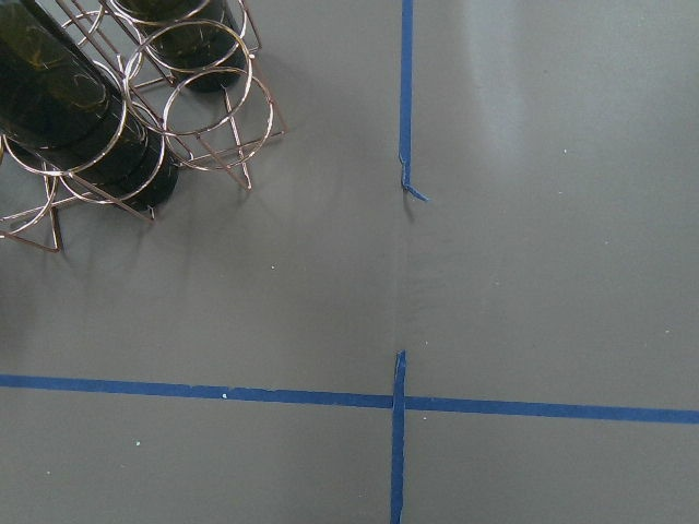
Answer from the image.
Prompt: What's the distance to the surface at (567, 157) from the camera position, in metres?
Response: 0.423 meters

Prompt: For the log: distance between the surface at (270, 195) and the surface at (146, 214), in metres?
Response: 0.108 meters

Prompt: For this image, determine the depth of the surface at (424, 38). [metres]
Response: 0.455 meters

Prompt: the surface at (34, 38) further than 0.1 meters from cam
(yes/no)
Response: Yes

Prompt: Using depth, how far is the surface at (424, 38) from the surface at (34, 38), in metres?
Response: 0.310 meters

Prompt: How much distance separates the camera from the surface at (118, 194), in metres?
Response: 0.393 meters

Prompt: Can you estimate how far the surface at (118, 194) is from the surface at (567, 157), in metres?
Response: 0.363 meters

